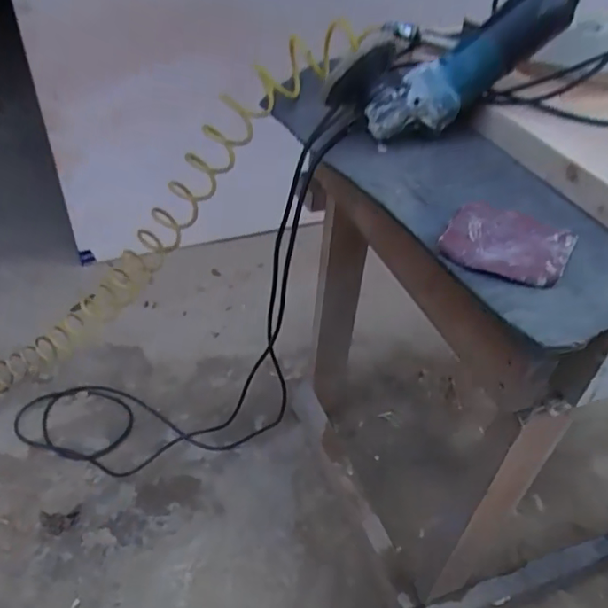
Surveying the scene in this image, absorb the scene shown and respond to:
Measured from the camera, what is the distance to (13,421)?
54.48 inches

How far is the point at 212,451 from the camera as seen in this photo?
134.3cm

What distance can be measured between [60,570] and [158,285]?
0.924 m

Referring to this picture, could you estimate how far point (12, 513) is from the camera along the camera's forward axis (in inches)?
47.20

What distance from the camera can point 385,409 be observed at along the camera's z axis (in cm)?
147.1

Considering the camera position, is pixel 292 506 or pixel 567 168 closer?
pixel 567 168

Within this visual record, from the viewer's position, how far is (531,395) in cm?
56.8

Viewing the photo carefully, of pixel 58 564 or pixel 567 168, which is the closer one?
pixel 567 168

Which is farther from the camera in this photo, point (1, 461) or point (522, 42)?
point (1, 461)

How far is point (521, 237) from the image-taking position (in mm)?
543

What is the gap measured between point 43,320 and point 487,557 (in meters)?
1.418

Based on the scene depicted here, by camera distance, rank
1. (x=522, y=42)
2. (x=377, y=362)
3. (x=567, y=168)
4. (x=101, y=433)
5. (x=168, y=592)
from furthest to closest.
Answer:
(x=377, y=362)
(x=101, y=433)
(x=168, y=592)
(x=522, y=42)
(x=567, y=168)

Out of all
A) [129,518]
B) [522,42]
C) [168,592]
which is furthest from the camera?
[129,518]

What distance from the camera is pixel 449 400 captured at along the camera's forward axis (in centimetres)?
151.2

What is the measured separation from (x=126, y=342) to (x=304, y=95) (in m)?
1.066

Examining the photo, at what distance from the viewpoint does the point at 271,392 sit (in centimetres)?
150.6

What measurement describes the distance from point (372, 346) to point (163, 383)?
583mm

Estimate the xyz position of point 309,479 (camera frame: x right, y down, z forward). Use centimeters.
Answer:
(1.3, 40.9, 129.2)

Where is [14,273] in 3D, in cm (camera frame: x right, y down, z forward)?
(-98.3, -10.4, 186.8)

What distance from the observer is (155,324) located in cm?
171.6

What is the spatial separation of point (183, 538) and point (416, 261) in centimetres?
86.2

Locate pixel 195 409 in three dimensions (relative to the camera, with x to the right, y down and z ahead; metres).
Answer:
(-0.299, 0.292, 1.522)

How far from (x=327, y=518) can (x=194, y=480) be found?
314 millimetres
